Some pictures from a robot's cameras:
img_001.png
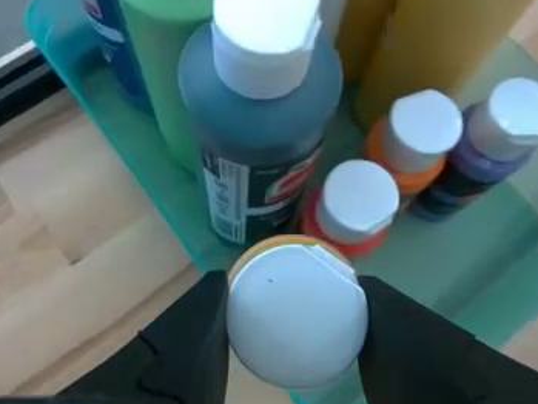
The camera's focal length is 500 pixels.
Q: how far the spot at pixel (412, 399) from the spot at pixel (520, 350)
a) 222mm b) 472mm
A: a
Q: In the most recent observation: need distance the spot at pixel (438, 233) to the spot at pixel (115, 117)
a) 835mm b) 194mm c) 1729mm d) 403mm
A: b
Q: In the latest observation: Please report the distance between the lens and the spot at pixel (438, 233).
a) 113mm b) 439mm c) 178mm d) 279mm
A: d
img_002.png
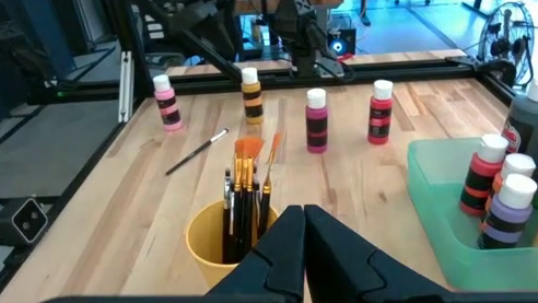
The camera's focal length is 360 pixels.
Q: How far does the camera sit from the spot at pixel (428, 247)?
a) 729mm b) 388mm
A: b
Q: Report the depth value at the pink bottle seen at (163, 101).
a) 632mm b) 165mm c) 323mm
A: a
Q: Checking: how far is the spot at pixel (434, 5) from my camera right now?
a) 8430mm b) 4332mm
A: b
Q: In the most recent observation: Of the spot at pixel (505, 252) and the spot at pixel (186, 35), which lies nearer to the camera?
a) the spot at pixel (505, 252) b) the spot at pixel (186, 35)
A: a
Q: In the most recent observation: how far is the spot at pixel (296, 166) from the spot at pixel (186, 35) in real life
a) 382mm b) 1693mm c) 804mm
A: a
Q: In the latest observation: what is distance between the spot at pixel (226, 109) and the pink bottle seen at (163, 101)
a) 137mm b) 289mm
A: a
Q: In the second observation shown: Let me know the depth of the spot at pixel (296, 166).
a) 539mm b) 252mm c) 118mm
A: a
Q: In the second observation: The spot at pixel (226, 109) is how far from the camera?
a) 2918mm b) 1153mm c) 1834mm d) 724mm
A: d
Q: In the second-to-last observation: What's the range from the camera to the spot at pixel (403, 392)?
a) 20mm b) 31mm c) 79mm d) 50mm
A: c
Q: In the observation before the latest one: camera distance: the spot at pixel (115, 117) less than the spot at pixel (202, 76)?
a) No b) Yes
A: a
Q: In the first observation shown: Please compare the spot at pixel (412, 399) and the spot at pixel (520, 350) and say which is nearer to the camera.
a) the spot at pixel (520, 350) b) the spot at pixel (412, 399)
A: b
